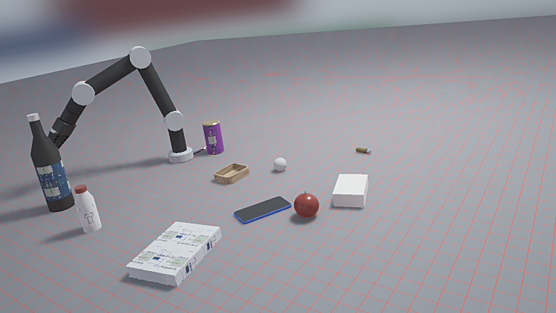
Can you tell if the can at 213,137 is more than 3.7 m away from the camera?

No.

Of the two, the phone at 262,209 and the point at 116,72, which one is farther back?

point at 116,72

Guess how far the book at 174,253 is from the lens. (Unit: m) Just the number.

0.91

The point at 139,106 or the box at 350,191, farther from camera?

point at 139,106

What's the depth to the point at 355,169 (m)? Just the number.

1.29

